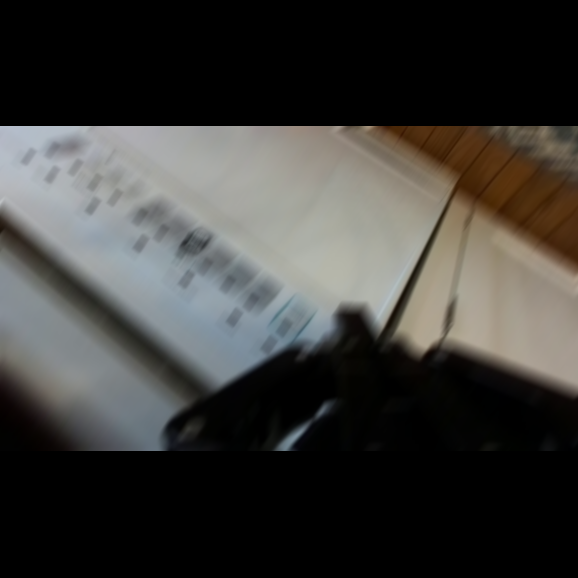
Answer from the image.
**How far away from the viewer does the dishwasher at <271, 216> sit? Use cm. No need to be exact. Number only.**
28

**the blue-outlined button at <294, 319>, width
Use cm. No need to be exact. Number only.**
2

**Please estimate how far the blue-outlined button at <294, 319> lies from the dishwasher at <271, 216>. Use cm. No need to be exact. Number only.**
12

